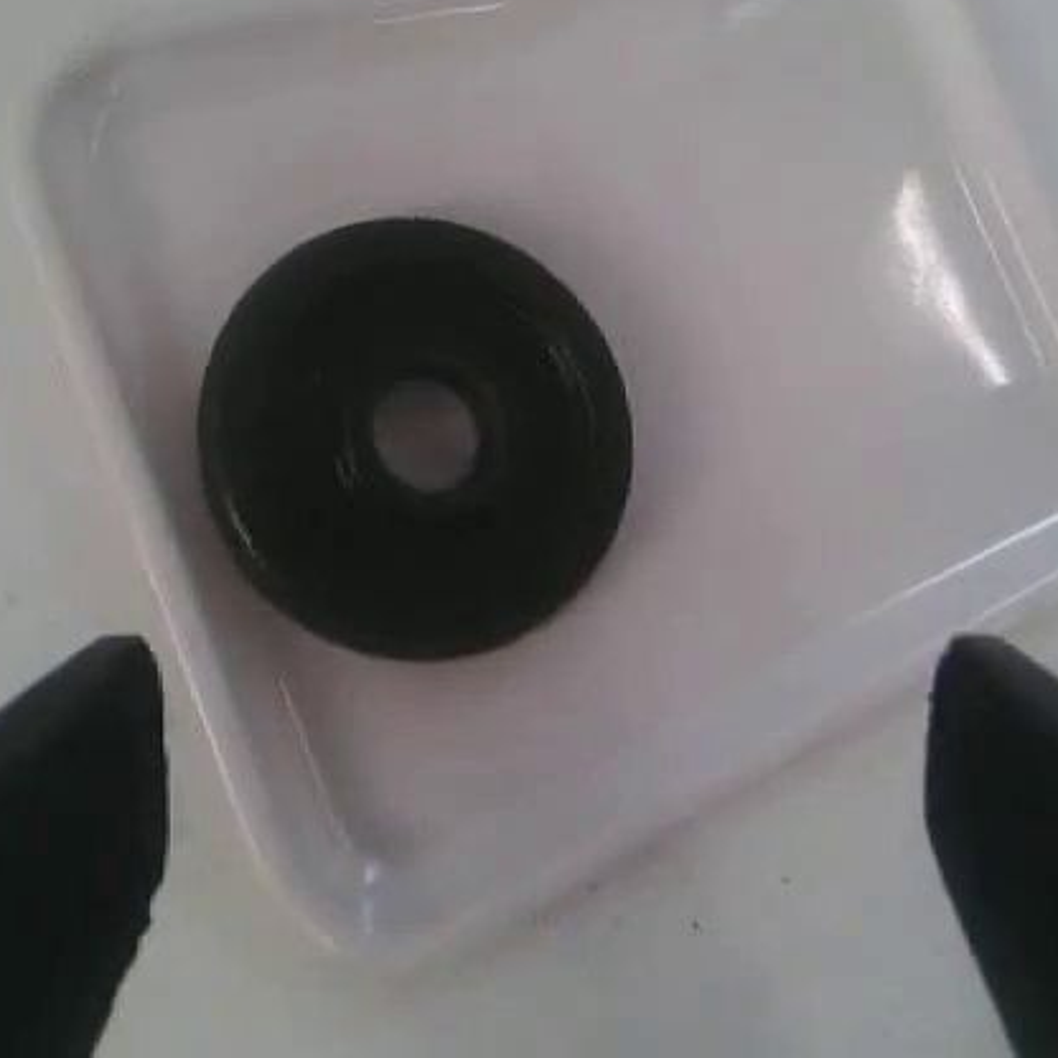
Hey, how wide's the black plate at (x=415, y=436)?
Just about 4.0 inches.
